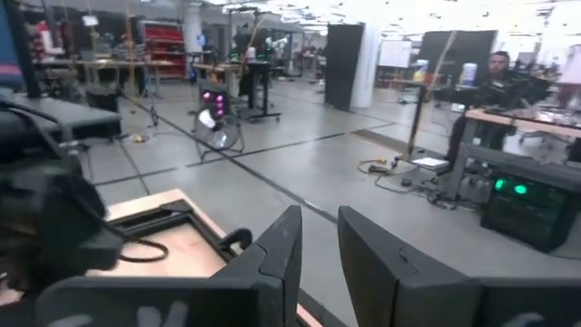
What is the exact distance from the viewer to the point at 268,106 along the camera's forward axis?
5.339m

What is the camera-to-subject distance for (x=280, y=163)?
3.304 metres

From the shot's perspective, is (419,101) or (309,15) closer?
(419,101)

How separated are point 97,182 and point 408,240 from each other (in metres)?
2.650

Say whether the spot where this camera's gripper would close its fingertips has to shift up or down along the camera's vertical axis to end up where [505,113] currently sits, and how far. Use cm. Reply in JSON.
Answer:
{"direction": "up", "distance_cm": 42.0}

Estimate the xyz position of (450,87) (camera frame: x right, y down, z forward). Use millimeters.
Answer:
(1520, -736, 2793)

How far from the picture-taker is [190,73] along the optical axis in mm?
5528

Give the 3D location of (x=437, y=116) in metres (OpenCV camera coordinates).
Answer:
(2.342, -0.773, 4.714)

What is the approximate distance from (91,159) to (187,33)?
318.7 cm

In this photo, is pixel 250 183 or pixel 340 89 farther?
pixel 340 89

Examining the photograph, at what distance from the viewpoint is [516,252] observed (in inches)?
79.70

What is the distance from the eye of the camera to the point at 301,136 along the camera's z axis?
4216mm

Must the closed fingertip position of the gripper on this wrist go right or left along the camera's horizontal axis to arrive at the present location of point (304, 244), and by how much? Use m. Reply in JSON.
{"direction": "right", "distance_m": 0.079}

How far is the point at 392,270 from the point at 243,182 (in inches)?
110.52

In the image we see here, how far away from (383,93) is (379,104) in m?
0.338

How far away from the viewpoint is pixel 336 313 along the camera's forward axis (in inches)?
58.24

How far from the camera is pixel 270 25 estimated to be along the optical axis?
5216 millimetres

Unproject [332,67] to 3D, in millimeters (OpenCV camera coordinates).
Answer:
(774, -1817, 5507)

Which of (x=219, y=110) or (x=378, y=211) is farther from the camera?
(x=219, y=110)

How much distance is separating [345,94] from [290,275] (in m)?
5.725

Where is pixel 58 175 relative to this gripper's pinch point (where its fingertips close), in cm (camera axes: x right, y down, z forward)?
(-22.6, -0.8, 16.0)

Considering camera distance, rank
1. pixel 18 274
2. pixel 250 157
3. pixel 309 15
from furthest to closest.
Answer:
pixel 309 15 → pixel 250 157 → pixel 18 274

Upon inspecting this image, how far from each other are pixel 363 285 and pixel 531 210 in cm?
263.8

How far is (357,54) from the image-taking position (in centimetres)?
530.8

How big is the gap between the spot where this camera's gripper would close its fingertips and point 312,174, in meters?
2.966

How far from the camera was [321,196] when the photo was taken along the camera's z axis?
8.633 feet

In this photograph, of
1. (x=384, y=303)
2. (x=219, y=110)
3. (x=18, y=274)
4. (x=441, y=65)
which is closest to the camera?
(x=384, y=303)
